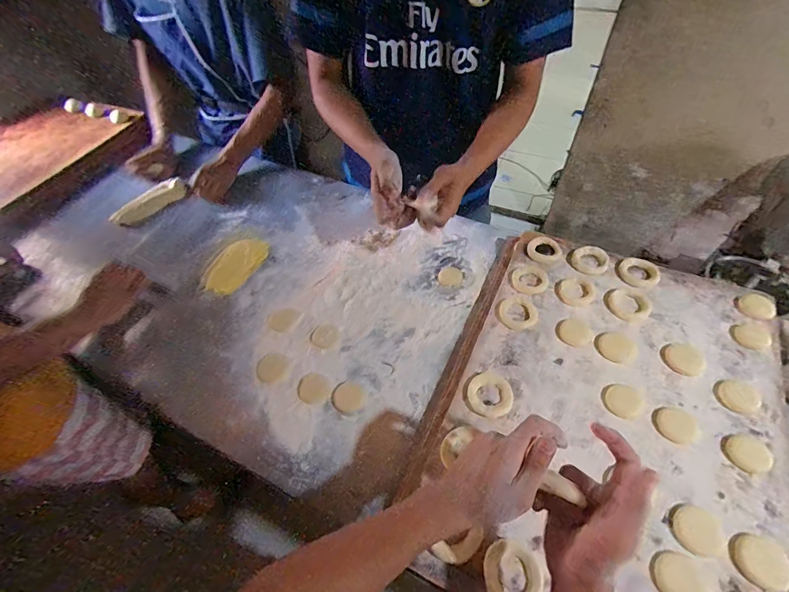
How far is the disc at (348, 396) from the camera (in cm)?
61.4
